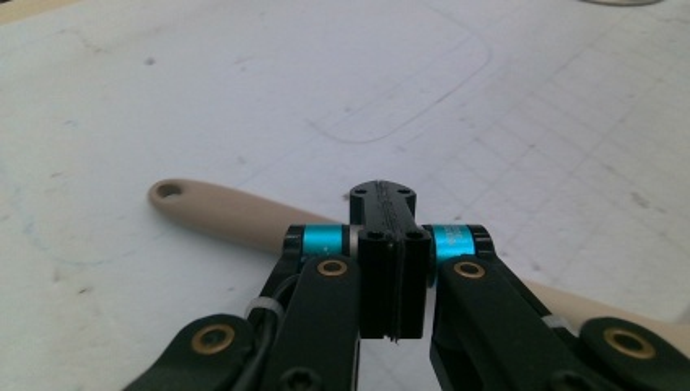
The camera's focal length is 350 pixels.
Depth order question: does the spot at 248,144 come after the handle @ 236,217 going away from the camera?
yep
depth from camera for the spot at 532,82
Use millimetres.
Roughly 221 millimetres from the viewpoint.
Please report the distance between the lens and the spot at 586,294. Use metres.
I'd estimate 0.147 metres.
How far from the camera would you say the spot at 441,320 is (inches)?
It's roughly 2.8 inches from the lens.
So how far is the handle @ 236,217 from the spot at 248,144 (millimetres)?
I get 49 millimetres.
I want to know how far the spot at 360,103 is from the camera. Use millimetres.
About 204 millimetres.
